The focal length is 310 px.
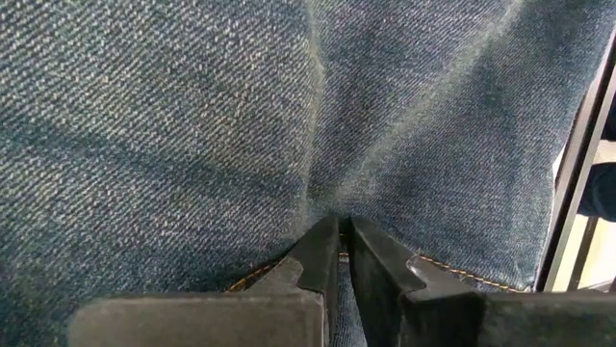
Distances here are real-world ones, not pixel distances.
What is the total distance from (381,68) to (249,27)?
4.3 cm

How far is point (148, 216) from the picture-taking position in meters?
0.079

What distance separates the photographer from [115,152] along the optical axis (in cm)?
7.4

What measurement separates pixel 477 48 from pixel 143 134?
11.1cm

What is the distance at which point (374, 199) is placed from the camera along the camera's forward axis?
111 mm

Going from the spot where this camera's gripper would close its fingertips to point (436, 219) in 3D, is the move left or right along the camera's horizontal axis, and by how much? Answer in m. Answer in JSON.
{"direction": "right", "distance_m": 0.037}

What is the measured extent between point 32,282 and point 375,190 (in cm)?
9.9

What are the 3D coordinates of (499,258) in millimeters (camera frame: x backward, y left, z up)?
(-126, -77, -33)

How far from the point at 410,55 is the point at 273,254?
2.96 inches

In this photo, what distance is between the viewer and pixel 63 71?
2.70 inches

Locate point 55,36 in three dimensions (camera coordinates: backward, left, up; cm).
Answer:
(-6.8, 5.6, 3.1)

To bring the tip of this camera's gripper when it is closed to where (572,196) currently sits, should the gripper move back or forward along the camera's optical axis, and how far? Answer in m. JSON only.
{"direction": "forward", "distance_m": 0.038}

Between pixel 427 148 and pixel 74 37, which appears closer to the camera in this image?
pixel 74 37

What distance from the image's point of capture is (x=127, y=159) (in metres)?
0.075

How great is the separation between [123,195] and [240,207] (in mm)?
29

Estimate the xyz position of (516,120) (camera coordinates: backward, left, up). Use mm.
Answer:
(-118, -79, 22)

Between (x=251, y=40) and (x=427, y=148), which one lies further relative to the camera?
(x=427, y=148)

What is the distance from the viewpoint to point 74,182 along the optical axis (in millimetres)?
73

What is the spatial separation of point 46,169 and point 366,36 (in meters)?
0.090

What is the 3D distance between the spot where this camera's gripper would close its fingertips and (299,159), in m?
0.034

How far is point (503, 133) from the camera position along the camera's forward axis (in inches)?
4.65

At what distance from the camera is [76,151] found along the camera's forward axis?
72 mm

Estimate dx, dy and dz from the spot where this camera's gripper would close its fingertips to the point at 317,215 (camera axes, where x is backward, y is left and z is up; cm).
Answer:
(0.7, 0.8, 0.6)

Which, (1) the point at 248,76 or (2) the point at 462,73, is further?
(2) the point at 462,73

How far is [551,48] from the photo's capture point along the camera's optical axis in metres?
0.119
